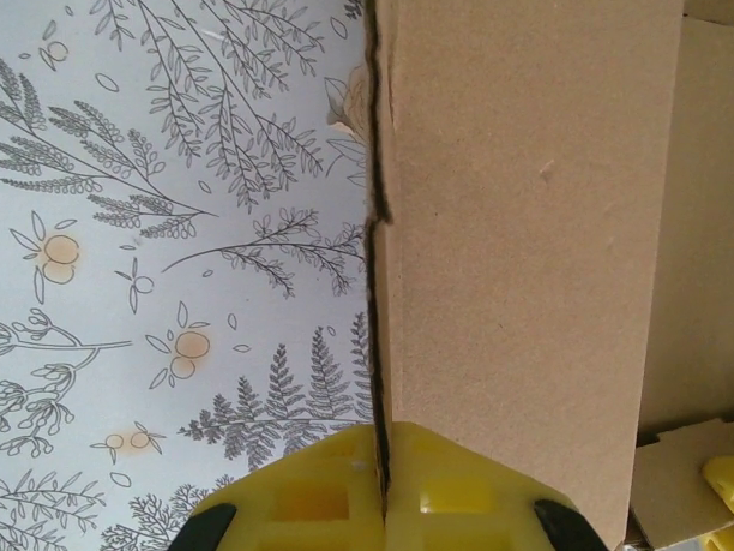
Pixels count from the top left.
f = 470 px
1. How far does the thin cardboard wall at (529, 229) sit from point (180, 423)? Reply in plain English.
Around 15.6 centimeters.
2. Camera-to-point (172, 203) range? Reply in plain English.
The depth is 17.9 centimeters.
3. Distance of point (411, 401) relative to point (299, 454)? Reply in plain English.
approx 8.4 centimeters
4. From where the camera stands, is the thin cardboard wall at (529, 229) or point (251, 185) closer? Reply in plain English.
The thin cardboard wall at (529, 229), by the look of it.
